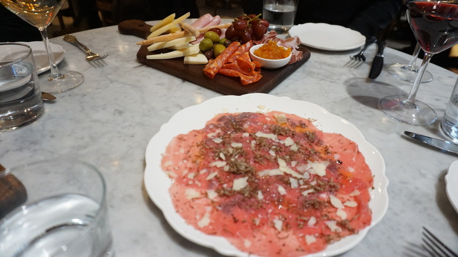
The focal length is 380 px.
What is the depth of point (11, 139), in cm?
52.9
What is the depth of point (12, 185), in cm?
40.1
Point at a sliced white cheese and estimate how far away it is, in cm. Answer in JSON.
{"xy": [175, 53], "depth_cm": 70.8}
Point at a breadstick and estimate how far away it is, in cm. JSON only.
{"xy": [179, 34], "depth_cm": 73.4}
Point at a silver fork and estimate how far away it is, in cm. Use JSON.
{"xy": [87, 51], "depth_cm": 74.9}
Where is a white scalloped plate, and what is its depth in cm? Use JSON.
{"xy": [327, 36], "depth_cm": 85.6}
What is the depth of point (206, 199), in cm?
43.7
